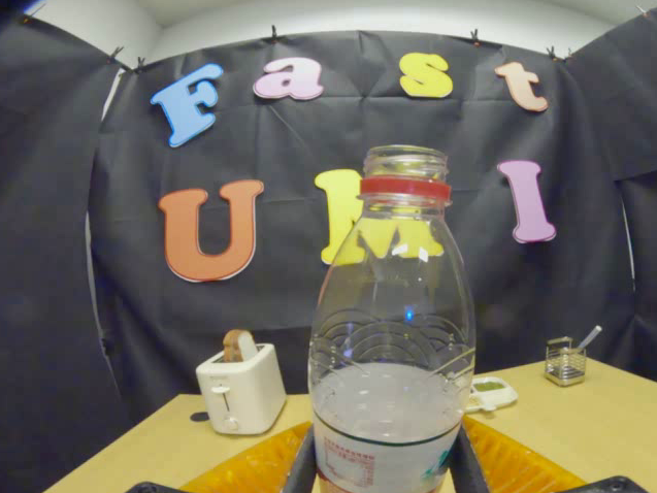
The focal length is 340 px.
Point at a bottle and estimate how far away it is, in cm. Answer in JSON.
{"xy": [391, 365], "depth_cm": 9.9}
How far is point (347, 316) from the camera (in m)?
0.102
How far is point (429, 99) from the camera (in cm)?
95.4
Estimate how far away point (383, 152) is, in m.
0.105
